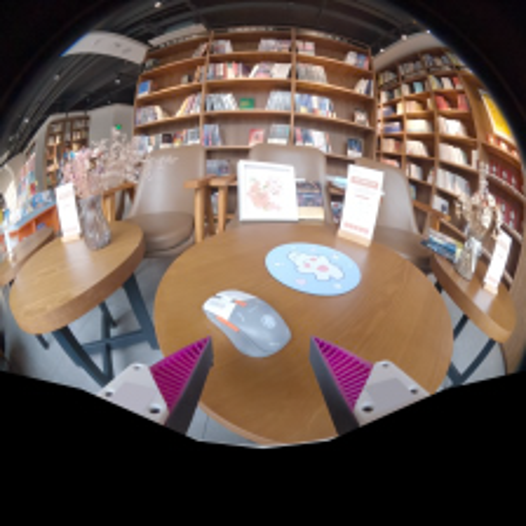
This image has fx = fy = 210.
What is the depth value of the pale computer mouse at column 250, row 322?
around 23.6 cm
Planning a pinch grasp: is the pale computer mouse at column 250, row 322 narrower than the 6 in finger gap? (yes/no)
yes
